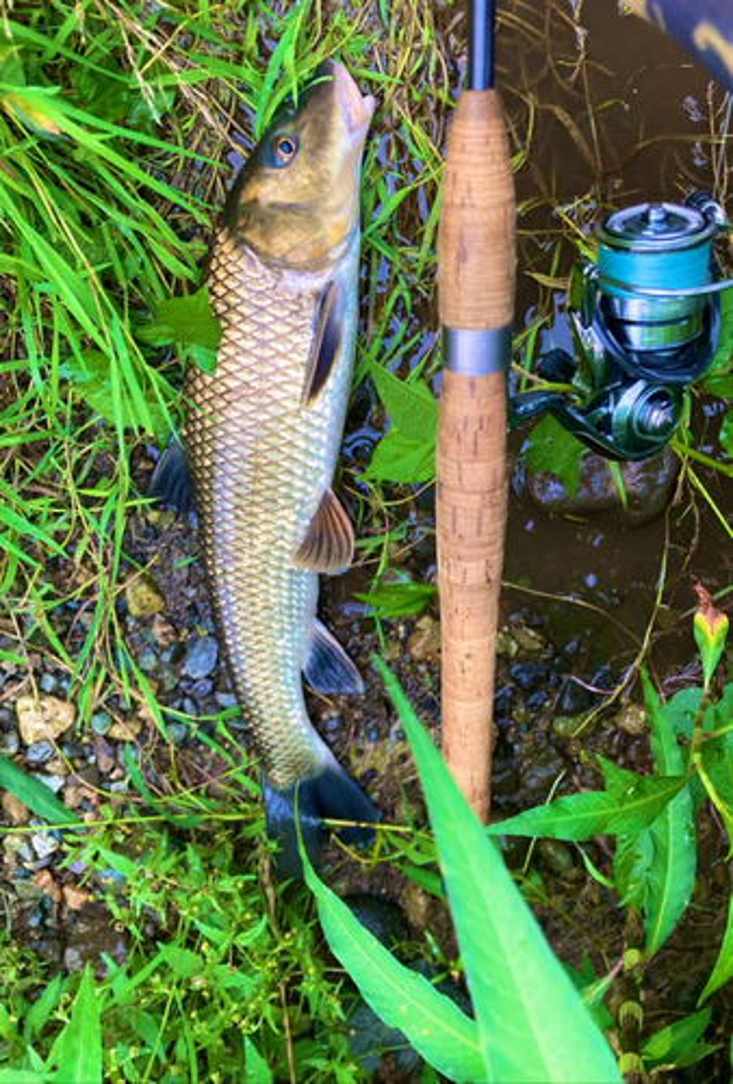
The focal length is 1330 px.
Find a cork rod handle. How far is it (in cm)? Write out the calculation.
Position in the image: (476, 434)
Endpoints: (476, 96), (476, 811)
Apparent size = 811 − 96 = 715 px
Real size ≈ 24.7 cm
Distance from the camera = focal length × real size ÷ apparent size = 1330 × 24.7 ÷ 715 = 45.9 cm
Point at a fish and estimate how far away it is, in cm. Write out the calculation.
Position in the image: (283, 445)
Endpoints: (283, 874), (328, 61)
Apparent size = √((328 − 283)² + (874 − 61)²) = 814 px
Real size ≈ 33.2 cm
Distance from the camera = focal length × real size ÷ apparent size = 1330 × 33.2 ÷ 814 = 54.2 cm
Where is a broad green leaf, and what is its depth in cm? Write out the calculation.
Position in the image: (666, 835)
Endpoints: (645, 673), (662, 944)
Apparent size = √((662 − 645)² + (944 − 673)²) = 272 px
Real size ≈ 9.8 cm
Distance from the camera = focal length × real size ÷ apparent size = 1330 × 9.8 ÷ 272 = 47.9 cm
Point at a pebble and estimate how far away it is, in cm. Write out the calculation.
Position in the image: (606, 493)
Endpoints: (530, 495), (675, 482)
Apparent size = √((675 − 530)² + (495 − 482)²) = 146 px
Real size ≈ 6.4 cm
Distance from the camera = focal length × real size ÷ apparent size = 1330 × 6.4 ÷ 146 = 58.3 cm
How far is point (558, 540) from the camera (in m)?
0.60
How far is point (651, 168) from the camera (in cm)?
55.6
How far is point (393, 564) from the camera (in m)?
0.60
